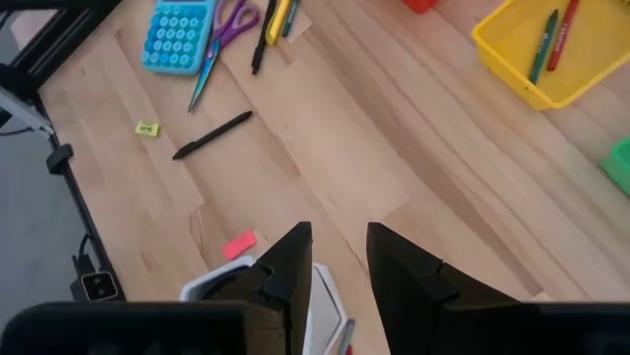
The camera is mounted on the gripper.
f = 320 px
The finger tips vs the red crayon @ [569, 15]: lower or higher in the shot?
The finger tips are lower in the shot.

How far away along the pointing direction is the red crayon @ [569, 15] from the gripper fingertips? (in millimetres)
The red crayon @ [569, 15]: 282 mm.

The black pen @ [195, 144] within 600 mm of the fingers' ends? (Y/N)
Y

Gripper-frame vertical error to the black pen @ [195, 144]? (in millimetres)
It's 61 mm down in the gripper's frame.

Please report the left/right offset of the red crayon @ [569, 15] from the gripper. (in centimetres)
Estimate: 26.3 cm to the right.

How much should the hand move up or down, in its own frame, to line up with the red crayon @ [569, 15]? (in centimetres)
Move the gripper 10.1 cm up.

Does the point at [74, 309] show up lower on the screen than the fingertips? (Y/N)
Y.

